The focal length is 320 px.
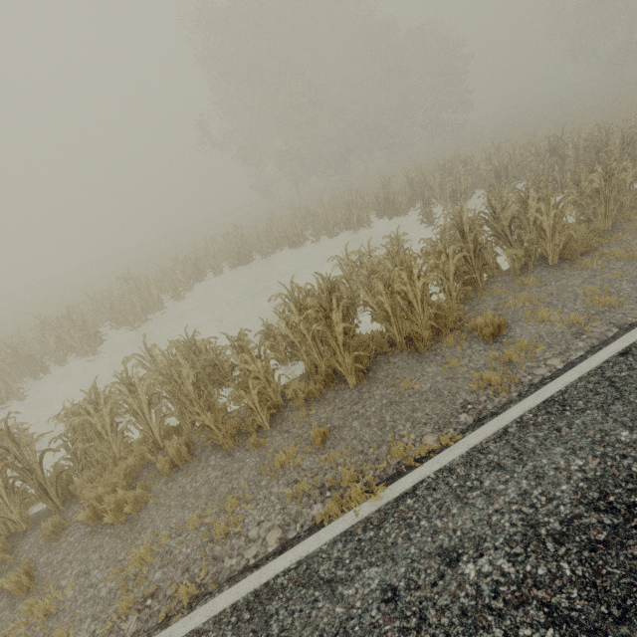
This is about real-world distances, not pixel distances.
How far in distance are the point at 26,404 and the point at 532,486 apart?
14667mm

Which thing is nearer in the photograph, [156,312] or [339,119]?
[156,312]

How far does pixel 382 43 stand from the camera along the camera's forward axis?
32.6 meters

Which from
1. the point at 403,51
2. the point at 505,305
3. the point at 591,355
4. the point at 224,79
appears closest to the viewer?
the point at 591,355

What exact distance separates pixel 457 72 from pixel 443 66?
1.54 metres

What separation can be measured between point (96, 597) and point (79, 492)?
204 cm

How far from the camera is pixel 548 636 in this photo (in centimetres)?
235

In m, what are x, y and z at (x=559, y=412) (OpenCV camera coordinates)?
(2.98, 1.16, 3.93)

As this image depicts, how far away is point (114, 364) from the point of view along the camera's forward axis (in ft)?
40.7

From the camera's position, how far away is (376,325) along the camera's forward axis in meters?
8.99

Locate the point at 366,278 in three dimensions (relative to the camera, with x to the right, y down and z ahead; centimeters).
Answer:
(131, -109, 863)

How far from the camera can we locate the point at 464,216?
9.83 metres

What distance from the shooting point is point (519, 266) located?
7371 millimetres

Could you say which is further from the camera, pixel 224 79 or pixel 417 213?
pixel 224 79

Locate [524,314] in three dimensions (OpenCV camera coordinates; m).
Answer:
(3.94, -0.09, 6.11)

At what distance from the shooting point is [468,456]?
383 centimetres

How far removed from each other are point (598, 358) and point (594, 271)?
3.19 meters

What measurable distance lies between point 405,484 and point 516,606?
1389 mm

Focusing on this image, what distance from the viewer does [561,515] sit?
299cm

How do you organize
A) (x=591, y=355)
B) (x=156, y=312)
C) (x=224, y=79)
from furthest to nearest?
1. (x=224, y=79)
2. (x=156, y=312)
3. (x=591, y=355)

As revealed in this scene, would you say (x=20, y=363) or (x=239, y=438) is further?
(x=20, y=363)
